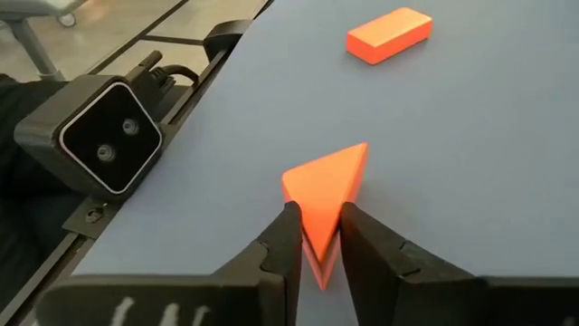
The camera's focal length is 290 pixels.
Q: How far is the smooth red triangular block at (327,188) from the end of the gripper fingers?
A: 0.4 inches, roughly.
